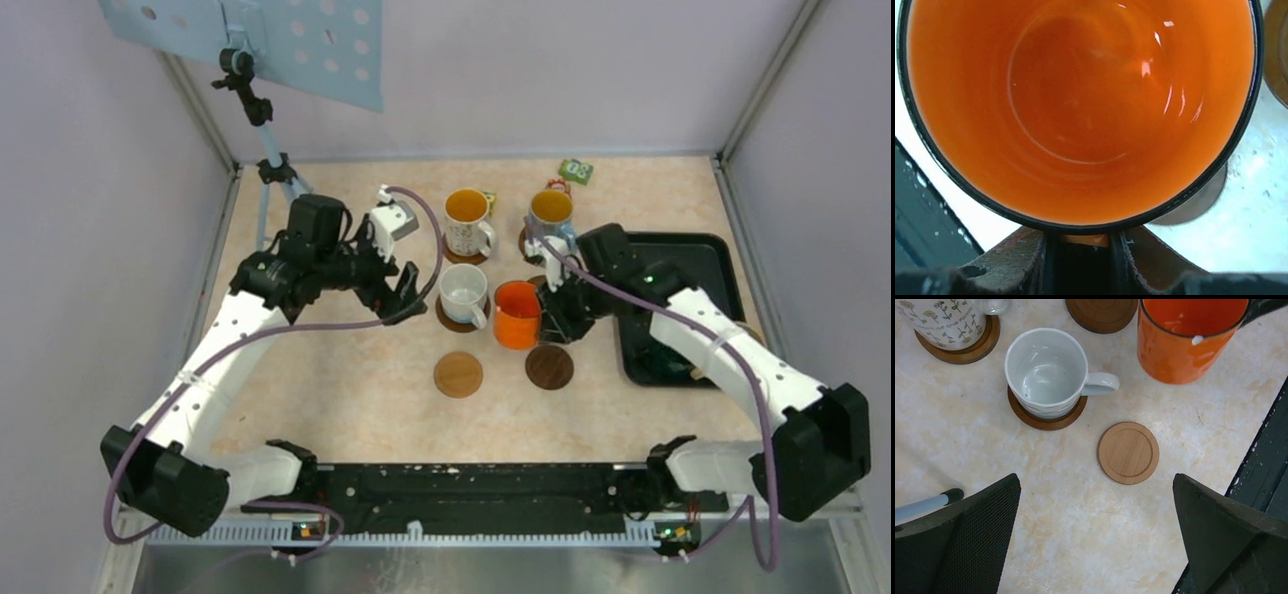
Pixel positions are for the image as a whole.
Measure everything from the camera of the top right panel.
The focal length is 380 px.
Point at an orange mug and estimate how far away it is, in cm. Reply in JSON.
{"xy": [1075, 71], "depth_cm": 15.3}
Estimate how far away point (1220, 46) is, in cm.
10.8
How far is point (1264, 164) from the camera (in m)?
0.260
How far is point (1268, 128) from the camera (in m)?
0.254
